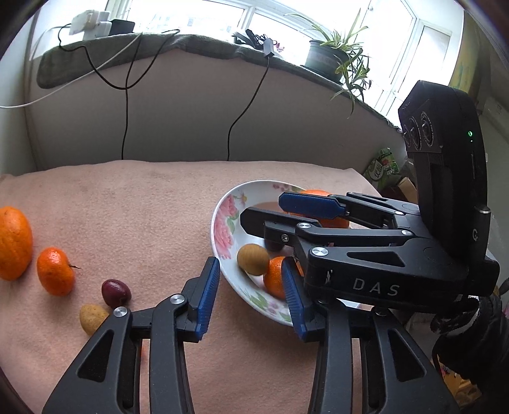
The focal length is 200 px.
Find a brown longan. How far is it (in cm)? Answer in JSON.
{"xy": [253, 259], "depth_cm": 14.7}
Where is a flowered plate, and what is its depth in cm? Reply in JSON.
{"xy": [219, 229], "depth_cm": 17.1}
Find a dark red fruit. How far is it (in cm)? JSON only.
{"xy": [116, 293], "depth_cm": 11.1}
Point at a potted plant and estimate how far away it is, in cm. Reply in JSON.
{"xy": [331, 60], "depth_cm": 39.5}
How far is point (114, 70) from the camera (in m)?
0.213
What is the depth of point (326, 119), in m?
0.495
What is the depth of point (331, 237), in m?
0.088
